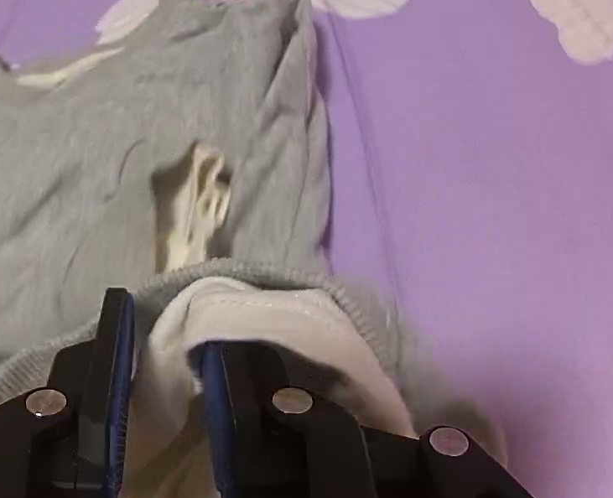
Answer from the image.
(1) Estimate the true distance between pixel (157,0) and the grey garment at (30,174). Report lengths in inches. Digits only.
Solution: 7.0
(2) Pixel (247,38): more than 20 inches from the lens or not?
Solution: No
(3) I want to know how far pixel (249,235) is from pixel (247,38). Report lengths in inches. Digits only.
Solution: 3.5
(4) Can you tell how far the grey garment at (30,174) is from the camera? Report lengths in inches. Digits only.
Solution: 9.3
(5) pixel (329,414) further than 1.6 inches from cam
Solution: Yes
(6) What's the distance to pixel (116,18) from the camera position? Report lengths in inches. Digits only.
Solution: 13.1
